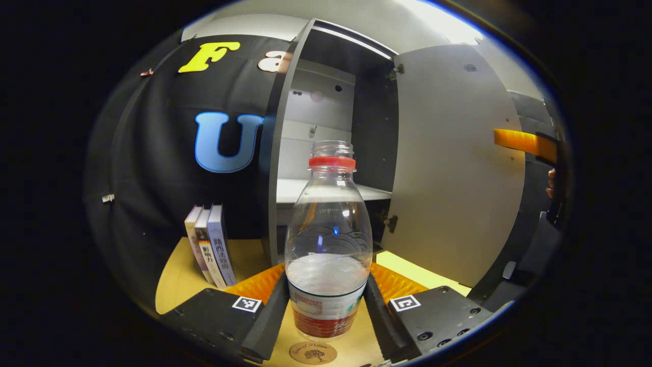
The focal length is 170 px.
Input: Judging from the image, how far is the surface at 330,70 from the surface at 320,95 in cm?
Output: About 18.9 centimetres.
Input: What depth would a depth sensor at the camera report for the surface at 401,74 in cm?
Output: About 39.1 centimetres.
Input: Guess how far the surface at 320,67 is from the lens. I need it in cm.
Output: About 56.8 centimetres.
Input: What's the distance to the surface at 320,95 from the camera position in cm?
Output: About 59.7 centimetres.
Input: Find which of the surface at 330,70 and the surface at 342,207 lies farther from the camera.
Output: The surface at 330,70.
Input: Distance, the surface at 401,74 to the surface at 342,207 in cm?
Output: About 60.4 centimetres.
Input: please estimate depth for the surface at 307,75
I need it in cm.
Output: About 55.4 centimetres.
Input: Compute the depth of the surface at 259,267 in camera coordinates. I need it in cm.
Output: About 49.3 centimetres.
